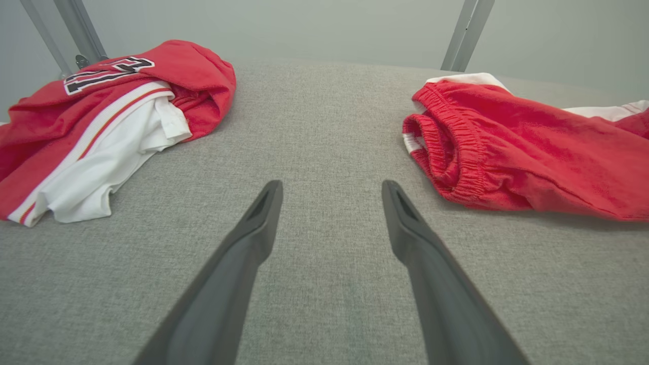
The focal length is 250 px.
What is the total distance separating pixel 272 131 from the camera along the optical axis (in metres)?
0.238

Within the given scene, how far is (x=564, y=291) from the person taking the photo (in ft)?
0.490

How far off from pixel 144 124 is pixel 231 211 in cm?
10.6

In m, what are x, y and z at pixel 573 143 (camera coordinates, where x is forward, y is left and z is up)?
(0.192, -0.200, 0.025)

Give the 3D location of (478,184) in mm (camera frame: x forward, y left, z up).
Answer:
(168, -105, -7)

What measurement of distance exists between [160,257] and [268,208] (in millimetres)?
113

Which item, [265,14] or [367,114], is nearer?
[367,114]

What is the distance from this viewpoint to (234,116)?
0.254 m

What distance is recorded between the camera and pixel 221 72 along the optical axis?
0.887 feet

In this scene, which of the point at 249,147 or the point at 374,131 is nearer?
the point at 249,147

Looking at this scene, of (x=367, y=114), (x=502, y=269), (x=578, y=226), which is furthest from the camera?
(x=367, y=114)

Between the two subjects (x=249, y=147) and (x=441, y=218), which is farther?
(x=249, y=147)

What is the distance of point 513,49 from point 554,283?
2.551ft

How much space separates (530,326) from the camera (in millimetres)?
137

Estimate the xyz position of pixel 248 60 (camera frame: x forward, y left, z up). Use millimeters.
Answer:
(383, 118, 178)

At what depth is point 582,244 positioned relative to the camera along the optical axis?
17.0cm

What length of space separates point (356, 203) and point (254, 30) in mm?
653

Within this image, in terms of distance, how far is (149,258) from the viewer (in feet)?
0.496

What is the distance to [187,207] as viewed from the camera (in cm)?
17.6

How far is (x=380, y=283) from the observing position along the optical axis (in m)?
0.149

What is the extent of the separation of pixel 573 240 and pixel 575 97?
31.3cm

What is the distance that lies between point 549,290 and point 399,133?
163 mm

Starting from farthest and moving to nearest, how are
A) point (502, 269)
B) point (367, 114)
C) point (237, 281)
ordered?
point (367, 114), point (502, 269), point (237, 281)
